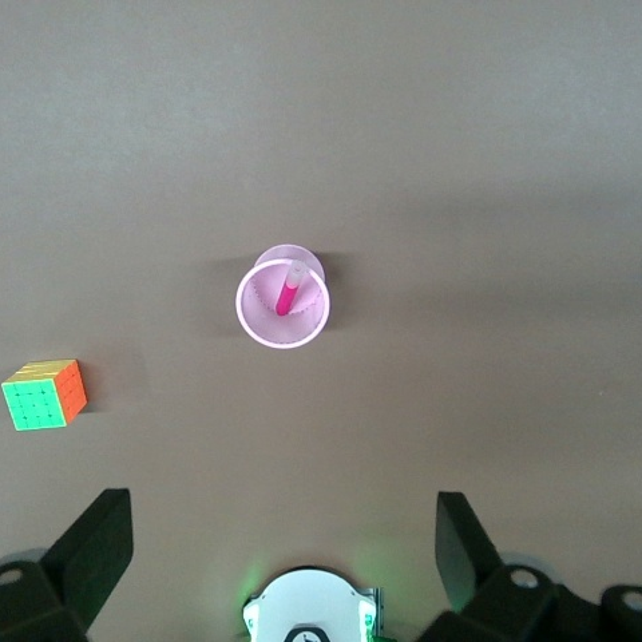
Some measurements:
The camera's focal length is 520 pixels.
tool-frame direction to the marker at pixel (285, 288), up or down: up
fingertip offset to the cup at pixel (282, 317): 2.9 centimetres left / 3.5 centimetres up / 42.5 centimetres forward
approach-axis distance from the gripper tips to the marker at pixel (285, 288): 37.3 centimetres
